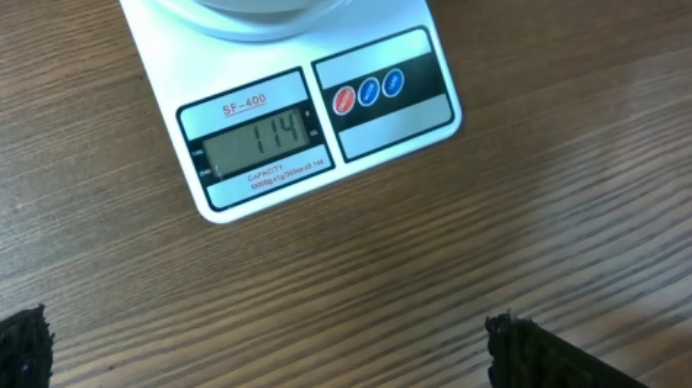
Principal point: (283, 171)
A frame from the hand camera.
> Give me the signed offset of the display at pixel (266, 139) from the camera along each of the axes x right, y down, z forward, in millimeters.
[-8, -16, 240]
